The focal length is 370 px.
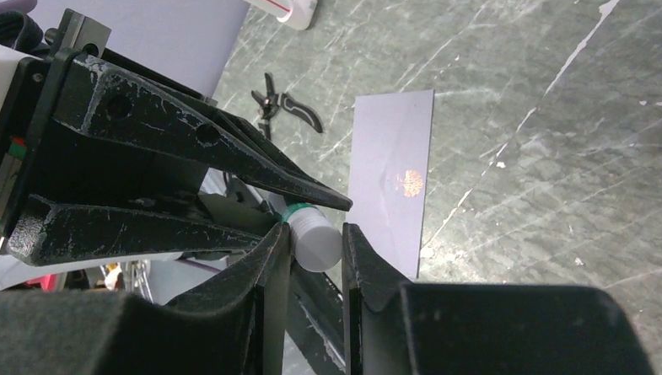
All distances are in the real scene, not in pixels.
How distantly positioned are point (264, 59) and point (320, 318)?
1.400 ft

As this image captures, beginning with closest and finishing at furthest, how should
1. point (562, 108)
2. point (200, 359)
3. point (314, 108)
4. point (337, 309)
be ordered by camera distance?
point (200, 359) → point (562, 108) → point (337, 309) → point (314, 108)

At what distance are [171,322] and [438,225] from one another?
398 mm

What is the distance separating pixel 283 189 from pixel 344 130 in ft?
1.162

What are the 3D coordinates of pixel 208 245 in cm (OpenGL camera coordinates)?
(-5.2, -2.5, -15.4)

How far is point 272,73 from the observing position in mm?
602

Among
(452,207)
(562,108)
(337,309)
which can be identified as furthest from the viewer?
(337,309)

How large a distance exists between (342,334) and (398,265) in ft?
0.433

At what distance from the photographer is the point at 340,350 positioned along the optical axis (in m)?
0.493

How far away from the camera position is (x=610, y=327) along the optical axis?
31 mm

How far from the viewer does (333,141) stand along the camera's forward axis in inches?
20.30

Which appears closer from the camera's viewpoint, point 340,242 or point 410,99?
point 340,242

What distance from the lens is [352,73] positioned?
1.636 ft

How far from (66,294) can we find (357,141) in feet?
1.524

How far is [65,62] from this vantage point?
10.9 cm

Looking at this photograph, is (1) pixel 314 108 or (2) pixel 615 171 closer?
(2) pixel 615 171

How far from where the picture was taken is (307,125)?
549 mm

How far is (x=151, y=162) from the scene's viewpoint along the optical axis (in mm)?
143

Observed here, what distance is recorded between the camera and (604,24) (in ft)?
1.054

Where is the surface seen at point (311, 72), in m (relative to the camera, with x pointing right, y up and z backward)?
(-0.029, 0.173, -0.548)

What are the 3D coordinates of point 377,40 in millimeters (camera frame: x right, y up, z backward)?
(61, 193, -475)

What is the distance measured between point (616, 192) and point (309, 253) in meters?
0.307
